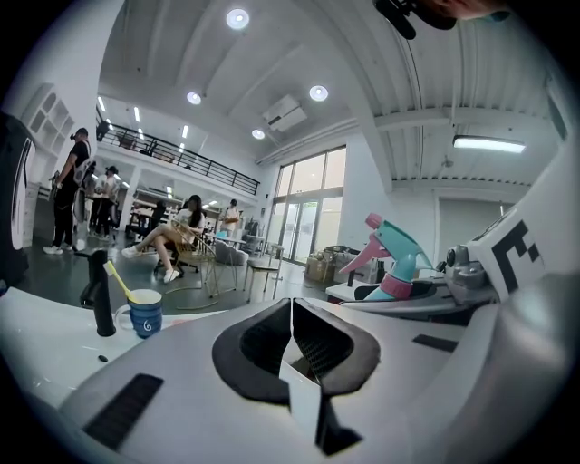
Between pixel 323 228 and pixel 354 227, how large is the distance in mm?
1058

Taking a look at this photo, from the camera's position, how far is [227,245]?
278.7 centimetres

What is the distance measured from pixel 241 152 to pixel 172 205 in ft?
11.650

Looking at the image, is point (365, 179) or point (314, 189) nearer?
point (365, 179)

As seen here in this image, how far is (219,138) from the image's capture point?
451.8cm

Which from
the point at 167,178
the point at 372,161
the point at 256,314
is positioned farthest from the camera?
the point at 167,178

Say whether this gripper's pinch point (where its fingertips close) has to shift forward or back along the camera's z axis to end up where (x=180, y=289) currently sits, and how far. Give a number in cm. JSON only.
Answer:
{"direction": "forward", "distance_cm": 106.4}

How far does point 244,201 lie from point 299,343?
6124 millimetres

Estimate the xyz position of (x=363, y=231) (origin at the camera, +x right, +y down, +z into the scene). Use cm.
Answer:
(171.7, 0.0, 300.4)

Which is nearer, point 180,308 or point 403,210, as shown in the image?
point 180,308

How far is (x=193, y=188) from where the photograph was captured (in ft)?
14.329

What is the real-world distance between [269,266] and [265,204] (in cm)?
431.5

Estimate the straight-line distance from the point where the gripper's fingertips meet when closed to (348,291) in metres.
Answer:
0.947

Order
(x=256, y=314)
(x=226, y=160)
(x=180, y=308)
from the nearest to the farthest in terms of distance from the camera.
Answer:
(x=256, y=314) < (x=180, y=308) < (x=226, y=160)

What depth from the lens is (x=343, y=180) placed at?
3835mm

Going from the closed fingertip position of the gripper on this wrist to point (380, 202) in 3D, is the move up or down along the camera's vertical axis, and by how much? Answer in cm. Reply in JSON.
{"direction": "up", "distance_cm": 73.7}

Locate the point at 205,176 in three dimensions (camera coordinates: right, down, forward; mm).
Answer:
(-3219, -2085, 4461)

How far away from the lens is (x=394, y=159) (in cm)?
205.5

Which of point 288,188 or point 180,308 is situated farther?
point 288,188

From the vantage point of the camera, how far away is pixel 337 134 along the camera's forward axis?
12.263 feet

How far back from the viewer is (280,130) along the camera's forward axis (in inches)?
171.21

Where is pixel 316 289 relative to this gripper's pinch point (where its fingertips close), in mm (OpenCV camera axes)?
(460, 1001, 2242)

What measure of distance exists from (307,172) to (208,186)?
3782 mm

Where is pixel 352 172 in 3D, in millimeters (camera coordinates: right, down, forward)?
(1698, -1618, 3398)

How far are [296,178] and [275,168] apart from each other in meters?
1.371

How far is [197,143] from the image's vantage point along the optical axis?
4040 millimetres

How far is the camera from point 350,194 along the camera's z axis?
3.379 m
